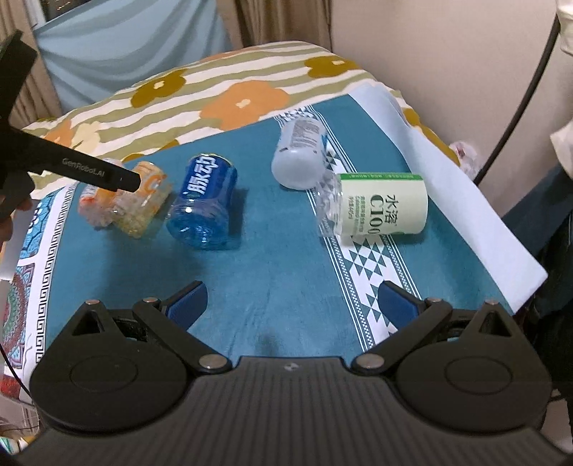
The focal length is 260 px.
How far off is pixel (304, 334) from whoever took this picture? 8.8 inches or so.
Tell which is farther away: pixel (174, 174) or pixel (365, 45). Pixel (365, 45), it's more distant.
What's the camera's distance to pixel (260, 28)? It's 45.7 inches away.
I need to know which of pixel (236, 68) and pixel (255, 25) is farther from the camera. Pixel (255, 25), it's more distant.
